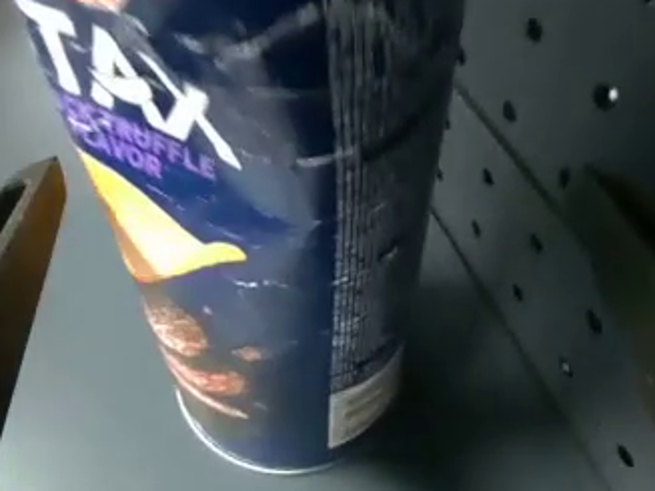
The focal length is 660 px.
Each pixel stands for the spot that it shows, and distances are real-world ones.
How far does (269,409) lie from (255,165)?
7.8cm

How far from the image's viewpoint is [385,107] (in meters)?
0.090

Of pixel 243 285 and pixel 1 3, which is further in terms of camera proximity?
pixel 1 3

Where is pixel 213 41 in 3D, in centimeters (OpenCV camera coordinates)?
(-1.3, -2.4, 7.4)

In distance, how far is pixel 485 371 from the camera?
213mm

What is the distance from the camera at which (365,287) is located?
121mm

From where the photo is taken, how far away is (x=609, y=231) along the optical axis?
0.112 meters

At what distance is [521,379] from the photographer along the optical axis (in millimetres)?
209

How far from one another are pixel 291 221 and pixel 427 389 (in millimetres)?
126

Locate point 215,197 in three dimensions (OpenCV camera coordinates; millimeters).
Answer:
(-17, -7, 97)

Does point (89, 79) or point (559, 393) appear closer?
point (89, 79)

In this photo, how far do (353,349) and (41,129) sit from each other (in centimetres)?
20.3

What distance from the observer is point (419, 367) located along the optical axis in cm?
21.5

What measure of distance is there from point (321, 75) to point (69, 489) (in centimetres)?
16.7

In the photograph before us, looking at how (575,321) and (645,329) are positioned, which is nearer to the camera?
(645,329)

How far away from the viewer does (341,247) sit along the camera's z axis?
10.9 cm

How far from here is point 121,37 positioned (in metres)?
0.076
